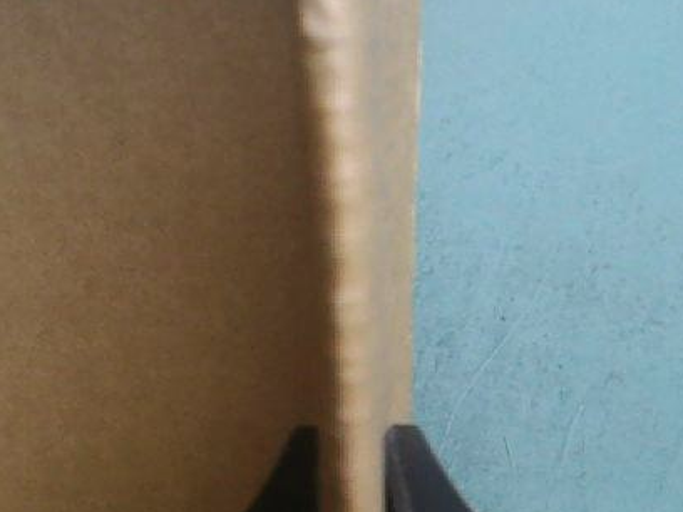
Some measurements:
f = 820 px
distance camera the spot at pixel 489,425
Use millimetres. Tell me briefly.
Measured from the camera, the spot at pixel 489,425 is 344 millimetres away.
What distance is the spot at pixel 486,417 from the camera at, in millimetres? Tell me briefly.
The camera sees the spot at pixel 486,417 at a depth of 345 millimetres.
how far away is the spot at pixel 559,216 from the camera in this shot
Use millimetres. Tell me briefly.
The spot at pixel 559,216 sits 371 millimetres from the camera.
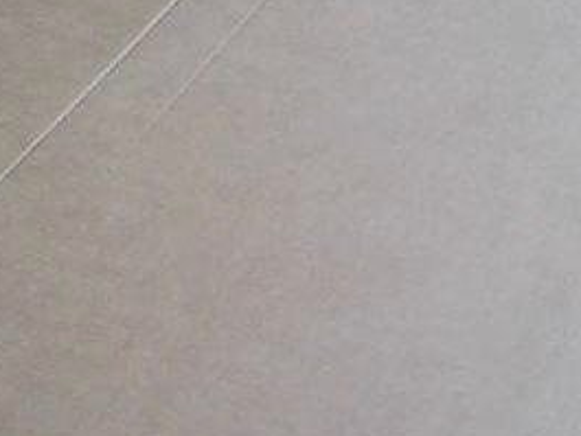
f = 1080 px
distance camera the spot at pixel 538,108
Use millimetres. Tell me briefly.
Measured from the camera, the spot at pixel 538,108 is 370 millimetres away.
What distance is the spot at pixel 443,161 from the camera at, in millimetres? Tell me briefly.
The camera sees the spot at pixel 443,161 at a depth of 356 millimetres.
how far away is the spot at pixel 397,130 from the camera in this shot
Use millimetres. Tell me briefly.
The spot at pixel 397,130 sits 365 millimetres from the camera.
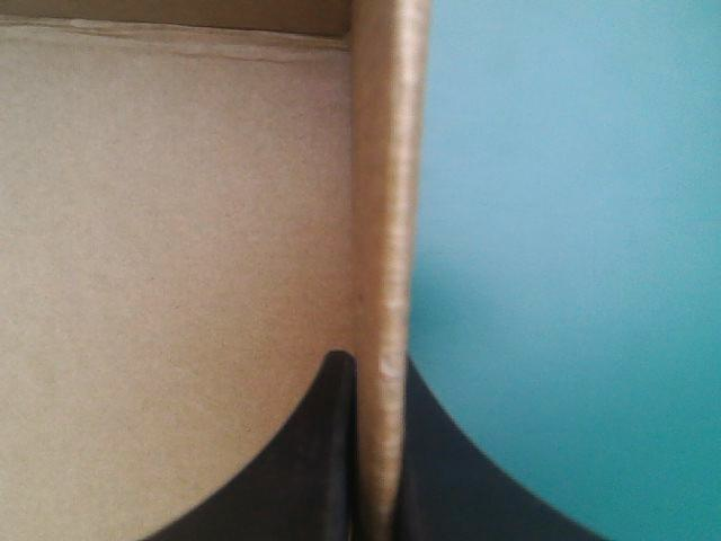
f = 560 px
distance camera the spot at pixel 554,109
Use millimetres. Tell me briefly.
Measured from the camera, the spot at pixel 554,109 is 176 millimetres away.
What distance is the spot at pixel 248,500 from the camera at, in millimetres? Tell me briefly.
The camera sees the spot at pixel 248,500 at a depth of 67 millimetres.
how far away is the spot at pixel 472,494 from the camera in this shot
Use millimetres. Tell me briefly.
The spot at pixel 472,494 sits 69 millimetres from the camera.
